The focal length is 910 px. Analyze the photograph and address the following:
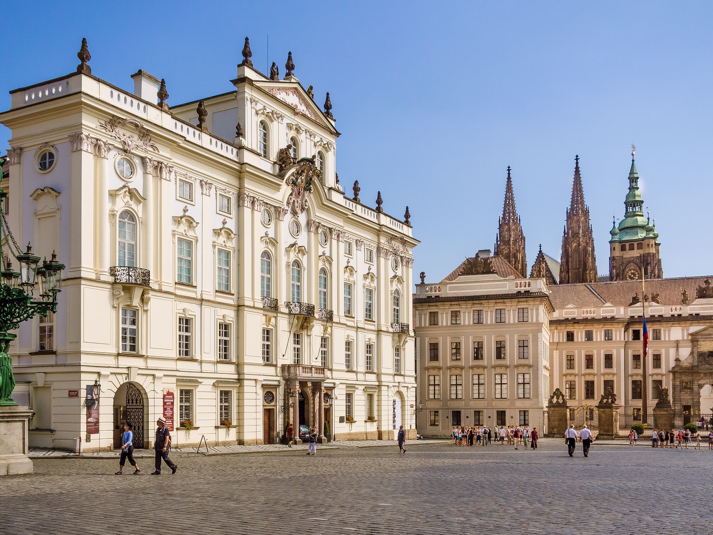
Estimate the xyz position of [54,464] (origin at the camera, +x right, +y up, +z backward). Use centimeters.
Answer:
(-1024, -668, -3097)

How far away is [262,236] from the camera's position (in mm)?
50283

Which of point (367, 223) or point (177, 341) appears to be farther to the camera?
point (367, 223)

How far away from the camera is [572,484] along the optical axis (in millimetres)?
23956

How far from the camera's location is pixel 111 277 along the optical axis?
39.6 m

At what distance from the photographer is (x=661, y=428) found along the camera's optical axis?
69702 mm

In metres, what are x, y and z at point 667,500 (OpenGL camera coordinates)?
(6.65, -4.98, -19.60)

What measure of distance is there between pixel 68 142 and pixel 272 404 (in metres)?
18.9

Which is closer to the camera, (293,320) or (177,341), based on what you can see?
(177,341)

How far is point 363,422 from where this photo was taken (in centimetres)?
6119

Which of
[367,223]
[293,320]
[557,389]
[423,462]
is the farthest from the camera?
[557,389]

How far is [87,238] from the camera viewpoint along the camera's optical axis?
1511 inches

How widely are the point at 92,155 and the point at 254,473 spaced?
58.3 feet

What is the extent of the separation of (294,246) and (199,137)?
9.92 meters

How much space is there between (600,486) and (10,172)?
29.5m

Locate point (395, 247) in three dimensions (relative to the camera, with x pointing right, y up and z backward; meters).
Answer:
(2.83, 1.47, -66.96)

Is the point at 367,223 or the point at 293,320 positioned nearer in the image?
the point at 293,320

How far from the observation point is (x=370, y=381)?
62632 millimetres

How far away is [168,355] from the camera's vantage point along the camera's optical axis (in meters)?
42.9

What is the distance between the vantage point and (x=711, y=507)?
18.2 metres

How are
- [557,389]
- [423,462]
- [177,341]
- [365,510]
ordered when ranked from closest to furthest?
[365,510], [423,462], [177,341], [557,389]

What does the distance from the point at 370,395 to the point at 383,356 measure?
3.17 metres

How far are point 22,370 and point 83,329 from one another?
3717mm
